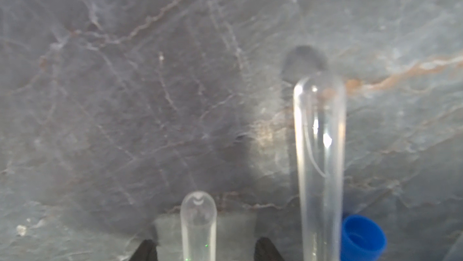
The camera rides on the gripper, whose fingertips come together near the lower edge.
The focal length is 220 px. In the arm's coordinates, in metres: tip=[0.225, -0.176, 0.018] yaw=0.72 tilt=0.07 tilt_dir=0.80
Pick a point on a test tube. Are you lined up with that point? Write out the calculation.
Test tube: pixel (197, 213)
Where the gripper would land: (201, 243)
Gap right in the image ≈ -0.001 m
Gap up in the image ≈ 0.017 m
Image right, in the arm's axes = (cos(yaw), sin(yaw)) = (cos(0.72), sin(0.72)) = (0.752, 0.659)
Image up, in the arm's axes = (-sin(yaw), cos(yaw)) = (-0.659, 0.752)
Move = gap right × image right + gap up × image up = -0.001 × (0.752, 0.659) + 0.017 × (-0.659, 0.752) = (-0.012, 0.012) m
Goal = tip + move = (0.225, -0.176) + (-0.012, 0.012) = (0.213, -0.164) m
Length of the move = √((-0.012)² + 0.012²) = 0.017 m
Lined up (within 0.02 m)? 0.017 < 0.02, so yes
